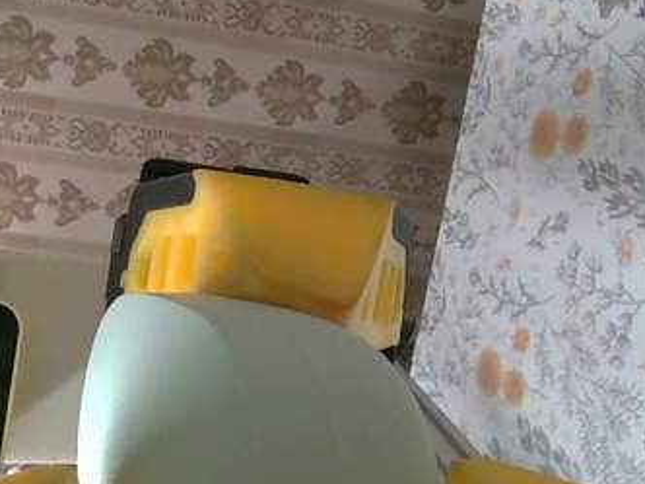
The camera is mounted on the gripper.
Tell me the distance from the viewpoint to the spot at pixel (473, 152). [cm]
72.5 centimetres
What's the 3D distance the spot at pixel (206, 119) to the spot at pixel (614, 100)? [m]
0.390 metres
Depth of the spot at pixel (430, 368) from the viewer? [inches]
30.2 inches
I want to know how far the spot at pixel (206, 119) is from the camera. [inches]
30.0 inches
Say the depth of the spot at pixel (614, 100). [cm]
54.0 centimetres
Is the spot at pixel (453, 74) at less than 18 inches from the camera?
no
